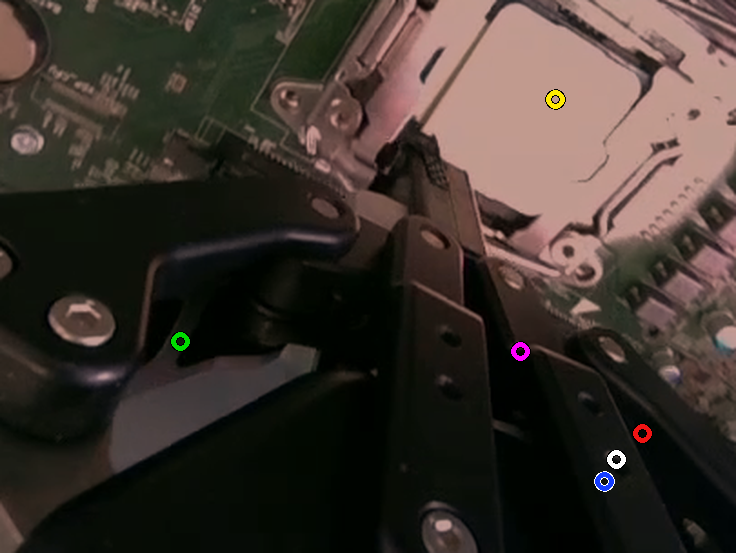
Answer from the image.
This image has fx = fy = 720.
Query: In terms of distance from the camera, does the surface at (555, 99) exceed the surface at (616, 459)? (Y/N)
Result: Y
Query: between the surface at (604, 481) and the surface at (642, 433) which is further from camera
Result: surface at (642, 433)
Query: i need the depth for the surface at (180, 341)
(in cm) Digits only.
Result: 10.2
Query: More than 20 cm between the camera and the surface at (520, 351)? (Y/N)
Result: N
